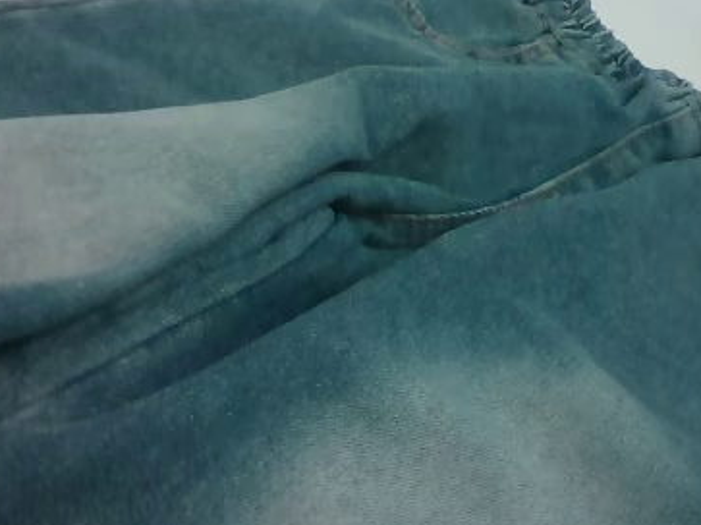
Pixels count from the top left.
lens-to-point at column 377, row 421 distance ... 30.6 centimeters.
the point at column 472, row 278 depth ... 36.4 centimeters.
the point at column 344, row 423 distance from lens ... 29.9 centimeters.
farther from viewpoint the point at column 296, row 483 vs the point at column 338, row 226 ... The point at column 338, row 226.
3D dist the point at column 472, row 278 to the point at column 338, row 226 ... 4.5 centimeters.
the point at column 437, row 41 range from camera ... 50.1 centimeters.
